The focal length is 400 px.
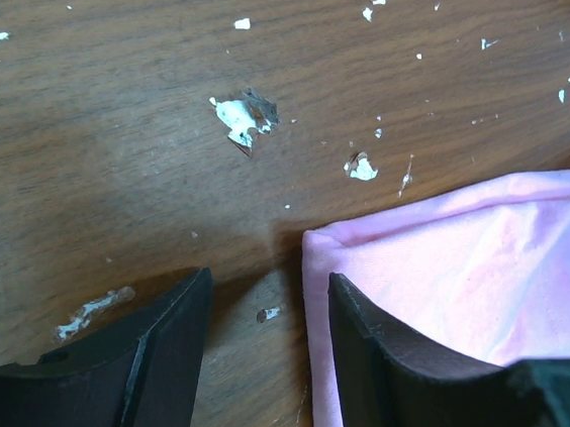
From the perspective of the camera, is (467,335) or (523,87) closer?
(467,335)

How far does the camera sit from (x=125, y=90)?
13.3cm

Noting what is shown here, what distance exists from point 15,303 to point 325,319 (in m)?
0.110

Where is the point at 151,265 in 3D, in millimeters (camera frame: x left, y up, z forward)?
(48, -19, 143)

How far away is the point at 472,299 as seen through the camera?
211mm

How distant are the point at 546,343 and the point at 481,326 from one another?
0.064 m

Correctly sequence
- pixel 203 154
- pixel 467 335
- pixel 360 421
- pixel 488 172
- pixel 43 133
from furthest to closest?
pixel 488 172 → pixel 467 335 → pixel 203 154 → pixel 43 133 → pixel 360 421

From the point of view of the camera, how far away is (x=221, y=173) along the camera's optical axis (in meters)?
0.152

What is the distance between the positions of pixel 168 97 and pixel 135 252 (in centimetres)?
5.6

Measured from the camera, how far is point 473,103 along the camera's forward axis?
0.728 ft

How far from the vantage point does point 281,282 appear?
0.560ft

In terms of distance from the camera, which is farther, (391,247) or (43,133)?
(391,247)

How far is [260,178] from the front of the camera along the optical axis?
0.527 feet

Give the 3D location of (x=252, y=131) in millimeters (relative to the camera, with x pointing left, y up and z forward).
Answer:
(13, 33, 157)

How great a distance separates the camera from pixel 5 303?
4.80 inches

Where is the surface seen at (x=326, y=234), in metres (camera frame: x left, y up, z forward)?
(-0.018, -0.009, 0.169)

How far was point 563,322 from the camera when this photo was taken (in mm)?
253

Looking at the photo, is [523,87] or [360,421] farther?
[523,87]

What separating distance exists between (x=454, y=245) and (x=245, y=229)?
110 millimetres

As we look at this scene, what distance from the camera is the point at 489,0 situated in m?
0.221

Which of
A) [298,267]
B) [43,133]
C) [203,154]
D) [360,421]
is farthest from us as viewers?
[298,267]

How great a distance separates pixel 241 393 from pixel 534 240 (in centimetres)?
18.3

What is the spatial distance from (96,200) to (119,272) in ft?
0.085
